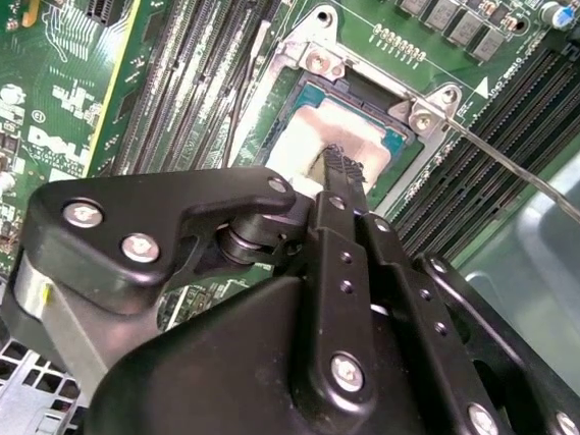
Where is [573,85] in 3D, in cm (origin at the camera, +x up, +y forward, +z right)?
(4.9, 14.5, 10.6)

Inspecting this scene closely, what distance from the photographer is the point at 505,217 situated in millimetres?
181

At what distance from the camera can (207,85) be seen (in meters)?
0.152

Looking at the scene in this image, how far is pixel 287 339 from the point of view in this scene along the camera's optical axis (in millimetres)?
72

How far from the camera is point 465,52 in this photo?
14.3 cm

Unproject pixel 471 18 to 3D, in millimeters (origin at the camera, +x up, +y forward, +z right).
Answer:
(67, 131, 61)

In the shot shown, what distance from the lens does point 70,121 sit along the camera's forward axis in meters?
0.165

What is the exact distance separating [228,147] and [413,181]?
8.0 centimetres

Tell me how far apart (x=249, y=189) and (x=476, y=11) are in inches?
4.05

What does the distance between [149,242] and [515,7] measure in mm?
141

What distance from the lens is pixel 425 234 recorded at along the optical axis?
0.618 feet

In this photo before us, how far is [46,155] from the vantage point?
0.174 meters

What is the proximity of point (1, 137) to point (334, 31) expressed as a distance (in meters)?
0.142

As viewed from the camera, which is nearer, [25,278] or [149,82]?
[25,278]

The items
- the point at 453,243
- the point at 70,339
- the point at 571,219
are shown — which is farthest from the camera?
the point at 453,243

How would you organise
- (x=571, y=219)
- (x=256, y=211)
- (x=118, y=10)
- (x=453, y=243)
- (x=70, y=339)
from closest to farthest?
(x=70, y=339) → (x=256, y=211) → (x=118, y=10) → (x=571, y=219) → (x=453, y=243)

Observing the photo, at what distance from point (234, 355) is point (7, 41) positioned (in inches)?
6.01

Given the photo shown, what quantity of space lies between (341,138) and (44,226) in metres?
0.114

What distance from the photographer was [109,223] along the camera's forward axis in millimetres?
72

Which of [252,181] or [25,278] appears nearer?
[25,278]

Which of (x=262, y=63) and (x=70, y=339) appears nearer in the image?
(x=70, y=339)

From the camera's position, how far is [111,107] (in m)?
0.131

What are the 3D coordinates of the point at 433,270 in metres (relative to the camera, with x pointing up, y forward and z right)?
(-0.015, 0.113, 0.040)
